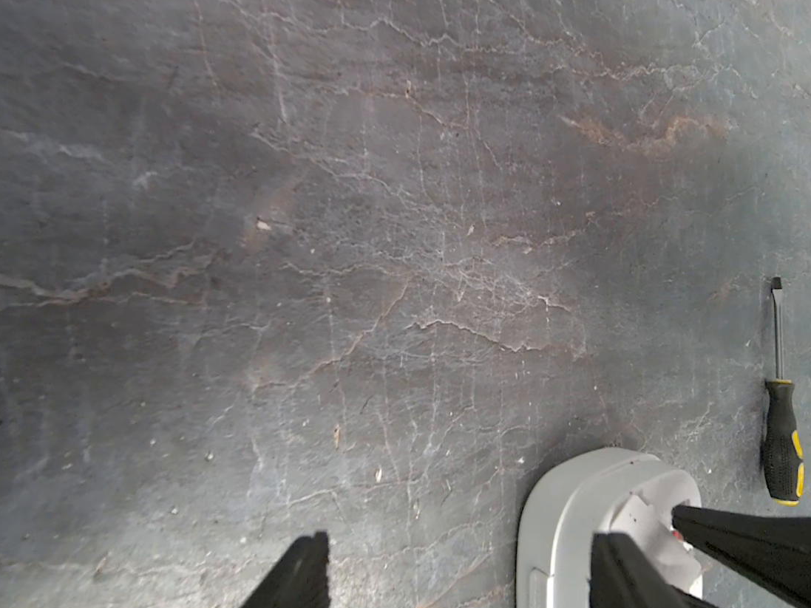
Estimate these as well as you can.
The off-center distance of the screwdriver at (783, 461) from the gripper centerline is 24.1 centimeters right.
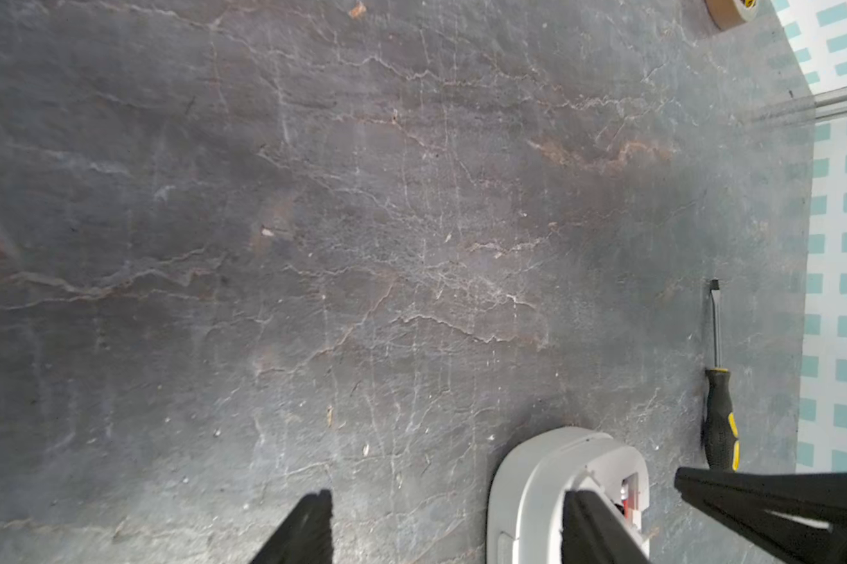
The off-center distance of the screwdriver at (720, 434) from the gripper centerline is 23.5 centimeters right.
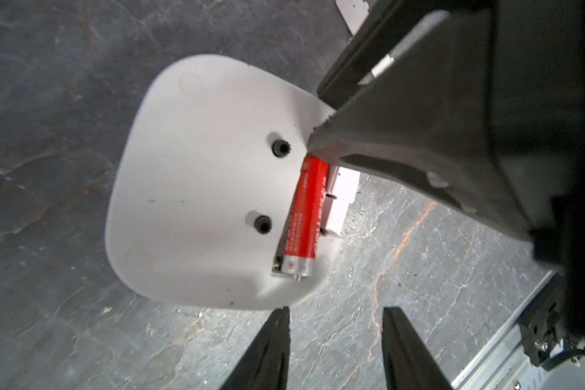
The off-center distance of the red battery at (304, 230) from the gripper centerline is 1.1 centimeters left.
